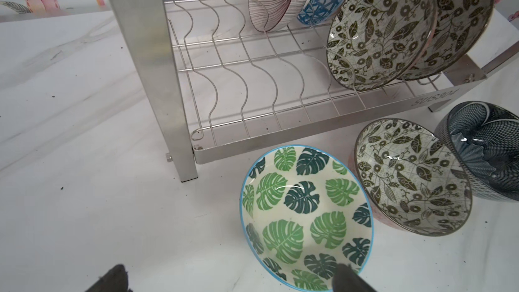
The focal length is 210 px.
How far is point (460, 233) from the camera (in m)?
0.248
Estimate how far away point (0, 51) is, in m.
0.301
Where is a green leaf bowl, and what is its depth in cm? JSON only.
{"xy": [307, 218], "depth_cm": 23.3}
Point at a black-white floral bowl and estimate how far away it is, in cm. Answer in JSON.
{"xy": [413, 177], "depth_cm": 25.1}
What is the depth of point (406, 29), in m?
0.249
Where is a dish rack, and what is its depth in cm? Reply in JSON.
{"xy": [155, 74], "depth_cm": 11.0}
